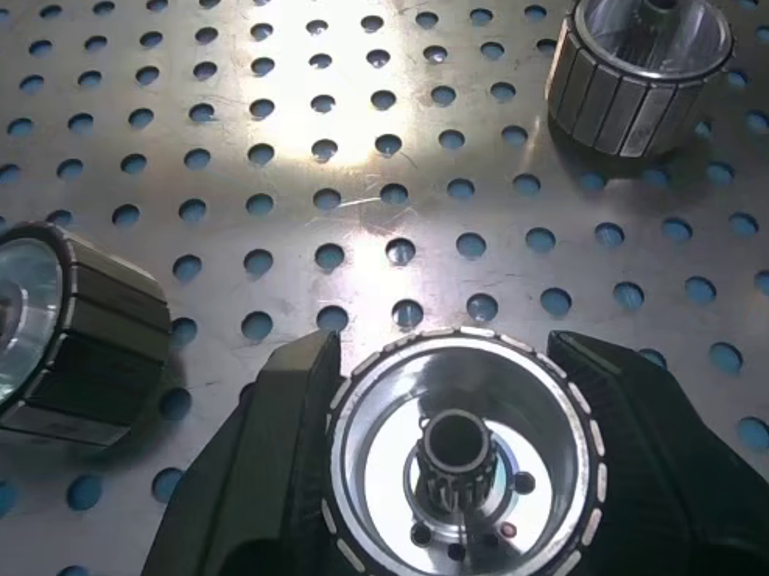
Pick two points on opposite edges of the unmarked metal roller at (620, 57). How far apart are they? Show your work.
True size ≈ 3.3 cm
Endpoints: (564, 26), (696, 99)
Size in the image = √((696 − 564)² + (99 − 26)²) = 151 px
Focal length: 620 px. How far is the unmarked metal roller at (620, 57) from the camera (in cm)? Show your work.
Distance = focal length × true size ÷ size in the image = 620 × 3.3 ÷ 151 = 13.5 cm
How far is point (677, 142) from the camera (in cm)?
14.6
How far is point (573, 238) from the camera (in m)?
0.14
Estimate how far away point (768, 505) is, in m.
0.07
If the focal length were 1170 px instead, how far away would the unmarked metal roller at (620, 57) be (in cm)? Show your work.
Distance = focal length × true size ÷ size in the image = 1170 × 3.3 ÷ 151 = 25.6 cm
